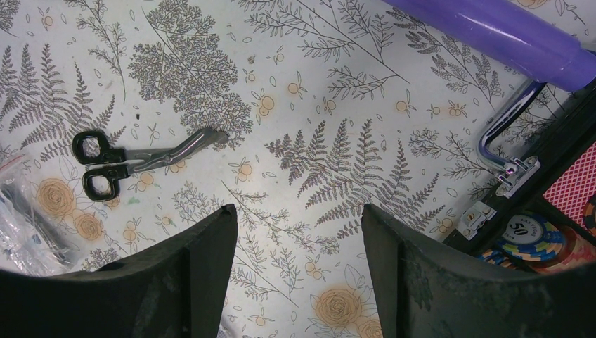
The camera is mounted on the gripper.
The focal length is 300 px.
How far off is the spot at pixel x=174, y=105 from whoever took this picture, in inches? Reply in plain English. From the lens, the spot at pixel x=174, y=105 is about 10.3 inches away.
Which is nearer to us in this shot, the spot at pixel x=513, y=212 or the spot at pixel x=263, y=149? Reply in plain English. From the camera's viewpoint, the closer of the spot at pixel x=513, y=212 and the spot at pixel x=263, y=149 is the spot at pixel x=513, y=212.
Is the spot at pixel x=397, y=246 at less than 6 inches from the camera? Write 1 for yes and 0 for no. 1
I need to know which of the spot at pixel x=373, y=217 and the spot at pixel x=50, y=119 is farther from the camera. Reply in plain English. Between the spot at pixel x=373, y=217 and the spot at pixel x=50, y=119, the one lying at greater depth is the spot at pixel x=50, y=119.
From the viewpoint of this shot, is the spot at pixel x=202, y=265 under 6 inches away? Write 1 for yes and 0 for no. 1
From the spot at pixel x=513, y=212, how far is the spot at pixel x=373, y=217, in inches? Reply in plain English. The distance of the spot at pixel x=513, y=212 from the spot at pixel x=373, y=217 is about 5.9 inches.
Can you measure the spot at pixel x=202, y=265 to the spot at pixel x=174, y=105, in inches? Reply in plain English. The actual distance between the spot at pixel x=202, y=265 and the spot at pixel x=174, y=105 is close to 7.9 inches.
